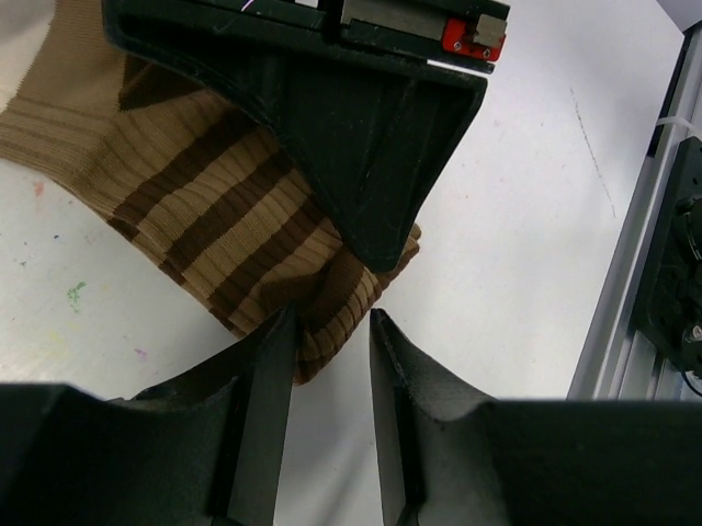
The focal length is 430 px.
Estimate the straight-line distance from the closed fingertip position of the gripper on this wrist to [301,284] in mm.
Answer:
31

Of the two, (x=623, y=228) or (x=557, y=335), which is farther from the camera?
(x=623, y=228)

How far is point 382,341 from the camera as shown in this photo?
0.109 meters

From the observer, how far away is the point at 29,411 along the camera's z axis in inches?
1.28

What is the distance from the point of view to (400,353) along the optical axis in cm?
10.0

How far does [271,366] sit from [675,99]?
462mm

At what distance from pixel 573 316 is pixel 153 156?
237 mm

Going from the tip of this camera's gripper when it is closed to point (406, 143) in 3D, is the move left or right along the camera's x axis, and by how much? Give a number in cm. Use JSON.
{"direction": "right", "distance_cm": 2.4}

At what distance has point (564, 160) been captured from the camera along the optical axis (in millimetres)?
288

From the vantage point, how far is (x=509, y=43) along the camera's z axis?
29.4 centimetres

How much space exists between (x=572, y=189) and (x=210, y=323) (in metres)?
0.246

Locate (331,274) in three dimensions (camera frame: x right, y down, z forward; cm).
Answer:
(-0.7, 0.4, 17.9)

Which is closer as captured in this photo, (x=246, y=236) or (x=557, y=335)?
(x=246, y=236)

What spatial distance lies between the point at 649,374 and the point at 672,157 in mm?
193

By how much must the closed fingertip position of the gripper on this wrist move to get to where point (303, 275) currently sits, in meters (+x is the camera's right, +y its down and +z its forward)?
(-0.013, -0.014, 0.027)

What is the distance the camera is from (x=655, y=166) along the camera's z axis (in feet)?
1.111

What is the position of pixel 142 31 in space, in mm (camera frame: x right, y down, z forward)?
(-47, -53, 95)

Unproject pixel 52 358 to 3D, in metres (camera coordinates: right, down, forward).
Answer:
(-0.096, 0.030, 0.138)

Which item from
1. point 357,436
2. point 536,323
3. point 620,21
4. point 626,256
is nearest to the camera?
point 357,436

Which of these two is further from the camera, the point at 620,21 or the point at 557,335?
the point at 620,21

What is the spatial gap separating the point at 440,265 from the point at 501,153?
0.093 m

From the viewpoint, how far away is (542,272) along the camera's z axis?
25.0cm

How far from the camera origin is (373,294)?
0.185 m

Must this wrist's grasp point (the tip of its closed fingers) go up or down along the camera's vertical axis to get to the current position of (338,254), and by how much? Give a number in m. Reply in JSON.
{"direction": "up", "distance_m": 0.022}

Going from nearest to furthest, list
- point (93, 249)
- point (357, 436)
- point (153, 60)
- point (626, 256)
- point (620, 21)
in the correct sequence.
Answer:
point (153, 60)
point (93, 249)
point (357, 436)
point (626, 256)
point (620, 21)

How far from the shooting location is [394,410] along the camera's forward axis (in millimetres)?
66

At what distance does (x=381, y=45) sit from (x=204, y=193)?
0.092m
